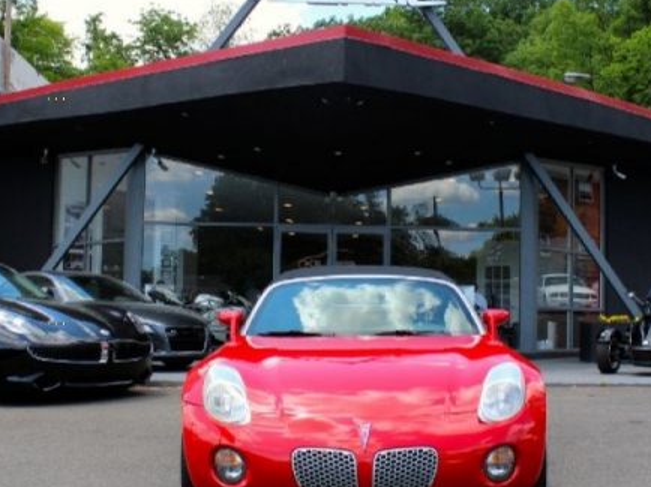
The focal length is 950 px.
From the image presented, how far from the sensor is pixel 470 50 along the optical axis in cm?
6197

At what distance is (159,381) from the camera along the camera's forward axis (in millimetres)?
11787

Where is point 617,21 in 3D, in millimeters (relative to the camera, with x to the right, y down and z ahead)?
(15452, -11752, 50258)

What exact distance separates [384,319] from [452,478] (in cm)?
157

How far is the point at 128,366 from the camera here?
989cm

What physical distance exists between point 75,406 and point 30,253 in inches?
411

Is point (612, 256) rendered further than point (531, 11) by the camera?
No

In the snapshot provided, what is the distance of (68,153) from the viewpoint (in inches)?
751

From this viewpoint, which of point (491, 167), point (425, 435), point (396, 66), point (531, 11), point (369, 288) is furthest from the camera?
point (531, 11)

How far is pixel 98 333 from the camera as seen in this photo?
9655mm

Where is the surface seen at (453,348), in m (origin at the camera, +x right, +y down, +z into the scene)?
(0.70, 0.58, 5.21)

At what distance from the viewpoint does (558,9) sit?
164 ft

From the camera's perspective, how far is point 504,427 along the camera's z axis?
456cm

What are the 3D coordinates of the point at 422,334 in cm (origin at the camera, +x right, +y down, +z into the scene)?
(57, 54, 564)

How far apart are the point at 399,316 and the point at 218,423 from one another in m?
1.60

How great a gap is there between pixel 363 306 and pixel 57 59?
55.5 m

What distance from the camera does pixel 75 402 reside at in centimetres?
981

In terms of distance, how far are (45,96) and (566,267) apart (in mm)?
10192

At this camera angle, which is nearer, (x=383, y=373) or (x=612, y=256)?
(x=383, y=373)

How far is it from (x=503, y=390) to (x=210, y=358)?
1.58 meters

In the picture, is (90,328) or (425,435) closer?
(425,435)

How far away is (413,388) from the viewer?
4.66 metres

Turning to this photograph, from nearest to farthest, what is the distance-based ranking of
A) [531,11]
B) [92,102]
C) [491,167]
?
[92,102] → [491,167] → [531,11]
